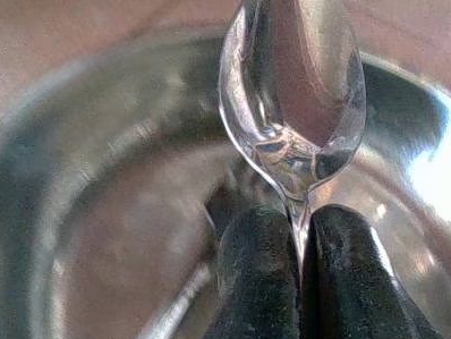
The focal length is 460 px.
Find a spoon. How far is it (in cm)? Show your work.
Pixel: (273, 35)
Endpoints: (223, 121), (365, 111)
Size in pixels = √((365 - 223)² + (121 - 111)²) = 142 px
Actual size ≈ 3.8 cm
Distance from the camera = focal length · actual size / size in pixels = 460 · 3.8 / 142 = 12.3 cm
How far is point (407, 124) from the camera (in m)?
0.186
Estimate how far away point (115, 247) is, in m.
0.132
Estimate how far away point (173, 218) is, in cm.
14.3
